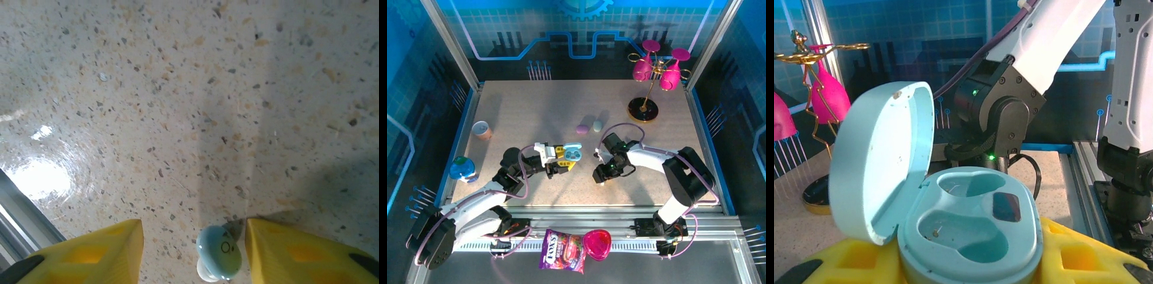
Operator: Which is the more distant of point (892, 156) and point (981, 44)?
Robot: point (981, 44)
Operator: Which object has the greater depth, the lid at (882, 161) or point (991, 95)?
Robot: point (991, 95)
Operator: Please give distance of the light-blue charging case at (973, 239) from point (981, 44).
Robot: 67.5 cm
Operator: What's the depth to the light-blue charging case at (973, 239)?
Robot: 6.9 cm
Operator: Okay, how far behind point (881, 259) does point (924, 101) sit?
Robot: 3.0 cm
